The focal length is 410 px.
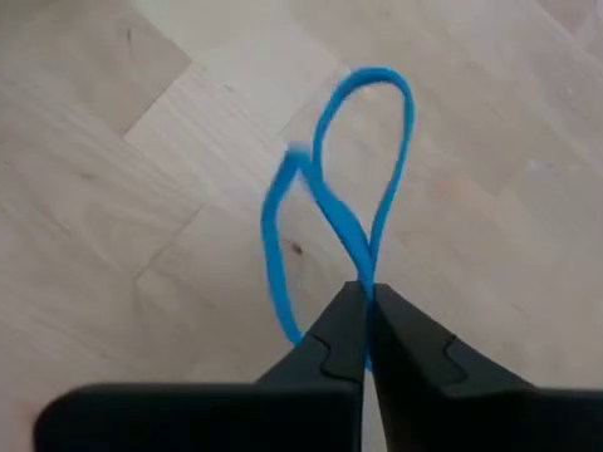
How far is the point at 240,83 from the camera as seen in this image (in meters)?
0.191

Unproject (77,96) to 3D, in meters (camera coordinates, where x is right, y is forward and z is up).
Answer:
(-0.099, 0.188, 0.058)

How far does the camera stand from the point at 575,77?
0.199 metres

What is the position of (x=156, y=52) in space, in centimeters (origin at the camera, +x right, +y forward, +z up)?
(-6.5, 19.0, 7.9)

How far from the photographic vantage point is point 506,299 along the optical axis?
0.631 ft

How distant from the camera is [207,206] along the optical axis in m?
0.188

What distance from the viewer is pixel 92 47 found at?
0.621 ft

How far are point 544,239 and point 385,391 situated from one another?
15.4cm

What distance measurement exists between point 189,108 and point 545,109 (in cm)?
17.5

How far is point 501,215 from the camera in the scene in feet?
0.637

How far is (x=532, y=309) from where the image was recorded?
0.632 feet

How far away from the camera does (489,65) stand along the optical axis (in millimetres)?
197

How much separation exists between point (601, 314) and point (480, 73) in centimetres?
13.7

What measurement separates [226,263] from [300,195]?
46 mm

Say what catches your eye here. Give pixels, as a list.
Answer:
- blue rubber band (337, 176)
